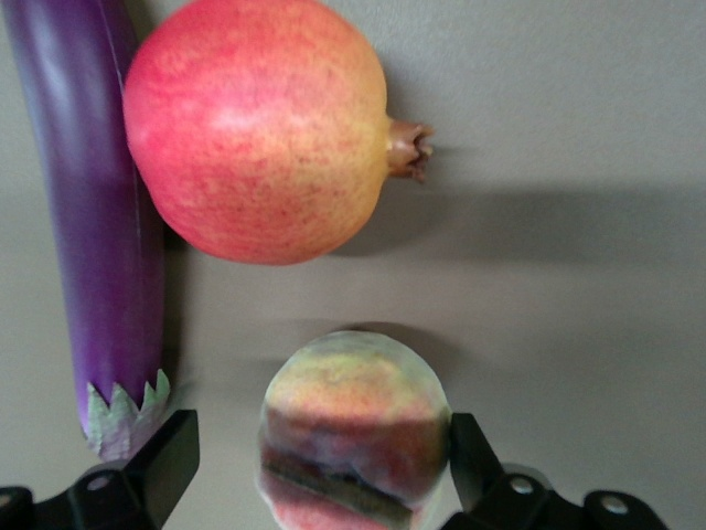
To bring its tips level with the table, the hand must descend 3.6 centimetres.
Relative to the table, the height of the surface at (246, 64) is 7.2 centimetres.
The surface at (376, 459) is 6.2 centimetres above the table.
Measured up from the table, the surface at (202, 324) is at 0.0 centimetres.
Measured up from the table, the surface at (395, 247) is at 0.0 centimetres.
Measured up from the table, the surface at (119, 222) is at 3.1 centimetres.
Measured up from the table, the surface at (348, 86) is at 6.2 centimetres.
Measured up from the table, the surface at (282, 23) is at 6.3 centimetres.
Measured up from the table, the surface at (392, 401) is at 5.4 centimetres.
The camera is 17.0 centimetres above the table.
